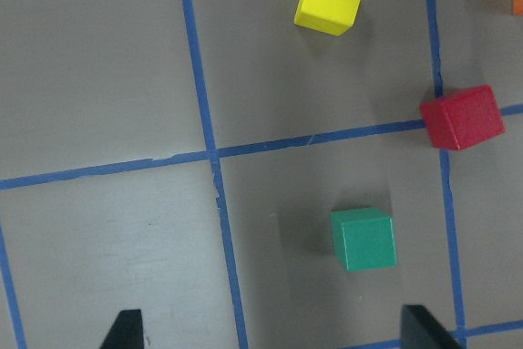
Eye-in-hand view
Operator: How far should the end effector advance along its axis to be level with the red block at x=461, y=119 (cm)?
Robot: 24.2
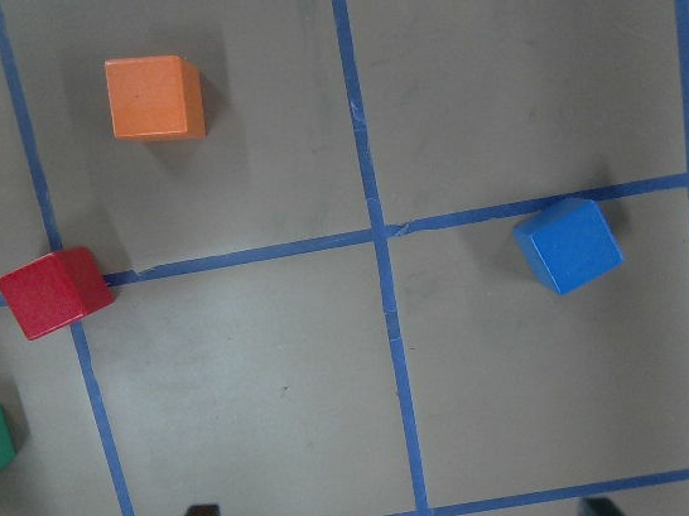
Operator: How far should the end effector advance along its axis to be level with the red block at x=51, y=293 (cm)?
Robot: 25.0
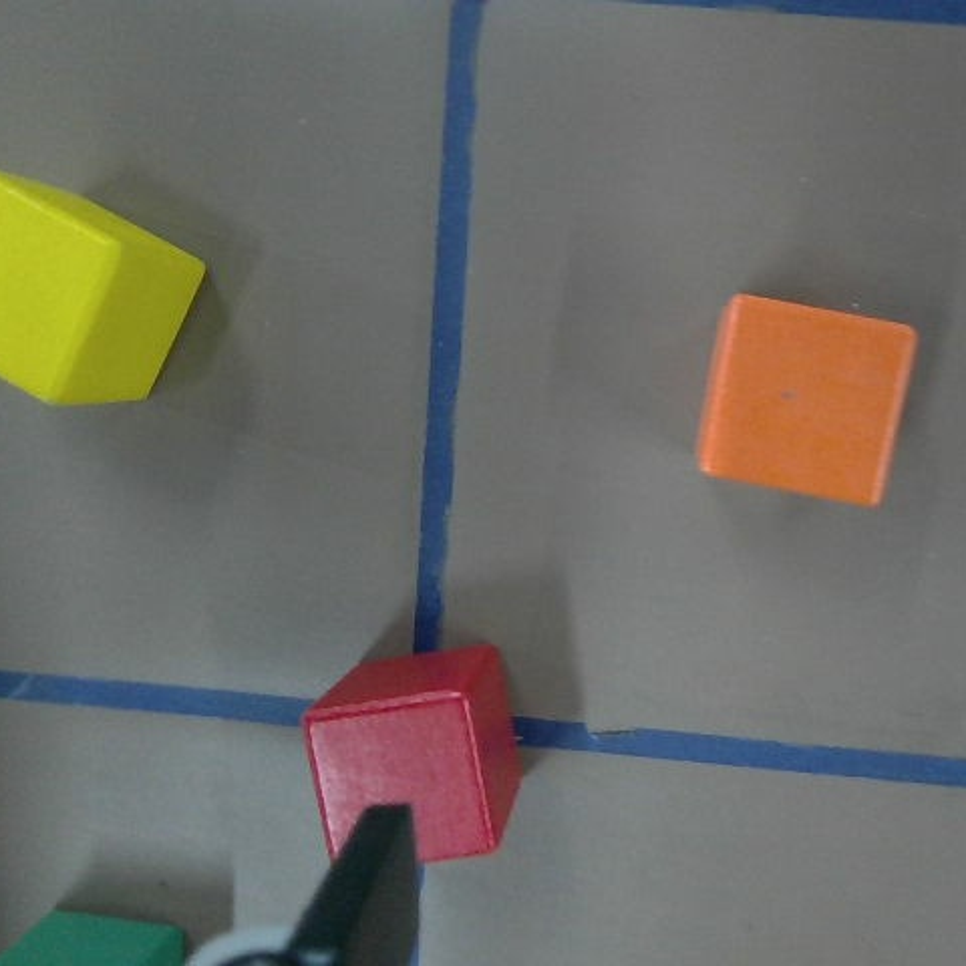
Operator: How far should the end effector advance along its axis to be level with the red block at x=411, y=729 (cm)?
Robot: 10.0
